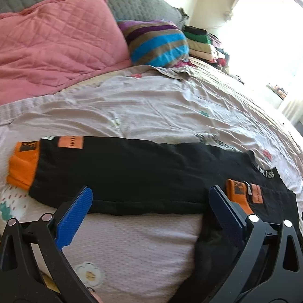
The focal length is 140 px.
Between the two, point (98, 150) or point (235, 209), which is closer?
point (235, 209)

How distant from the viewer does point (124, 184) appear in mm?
190

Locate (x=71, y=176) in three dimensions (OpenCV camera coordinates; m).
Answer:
(-0.109, 0.034, 0.173)

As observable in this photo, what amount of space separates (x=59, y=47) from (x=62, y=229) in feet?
1.570

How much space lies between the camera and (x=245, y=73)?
1967 millimetres

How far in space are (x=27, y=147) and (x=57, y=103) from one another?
14.2 centimetres

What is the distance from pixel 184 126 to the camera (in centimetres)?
34.3

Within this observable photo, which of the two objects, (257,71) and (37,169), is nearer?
(37,169)

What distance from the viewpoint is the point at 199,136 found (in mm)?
323

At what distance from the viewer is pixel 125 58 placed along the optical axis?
530 mm

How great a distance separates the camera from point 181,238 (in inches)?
6.35

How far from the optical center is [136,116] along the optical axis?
316 mm

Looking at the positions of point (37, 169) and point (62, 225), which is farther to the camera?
point (37, 169)

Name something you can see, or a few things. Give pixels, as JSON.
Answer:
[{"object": "pink pillow", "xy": [38, 54]}]

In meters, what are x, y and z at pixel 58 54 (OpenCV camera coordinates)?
(-0.275, -0.287, 0.283)

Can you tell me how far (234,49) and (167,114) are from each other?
2719 millimetres

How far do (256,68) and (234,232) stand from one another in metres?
3.037

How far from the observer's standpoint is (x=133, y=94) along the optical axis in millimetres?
370
